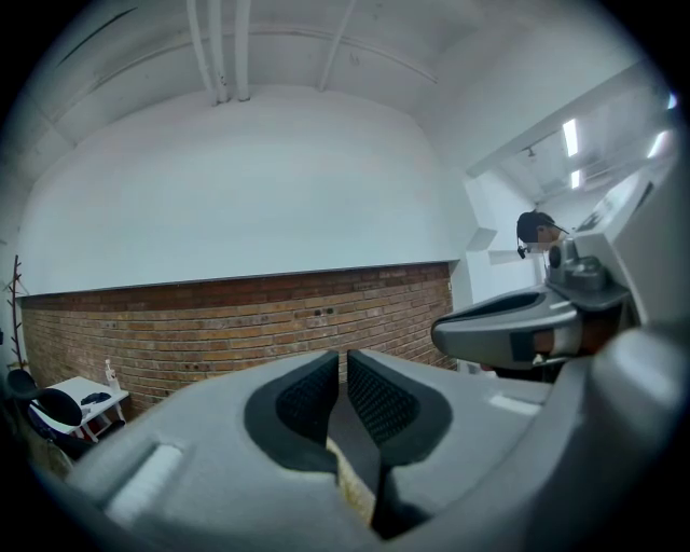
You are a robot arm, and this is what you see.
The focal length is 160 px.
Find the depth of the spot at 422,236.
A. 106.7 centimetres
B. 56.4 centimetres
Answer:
A
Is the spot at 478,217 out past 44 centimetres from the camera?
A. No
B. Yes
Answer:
B
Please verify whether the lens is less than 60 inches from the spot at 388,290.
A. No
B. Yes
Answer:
B
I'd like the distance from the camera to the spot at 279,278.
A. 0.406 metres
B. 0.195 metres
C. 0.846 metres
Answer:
C
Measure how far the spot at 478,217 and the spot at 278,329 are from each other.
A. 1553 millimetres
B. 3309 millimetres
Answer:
A
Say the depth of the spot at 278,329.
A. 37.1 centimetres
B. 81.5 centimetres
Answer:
B
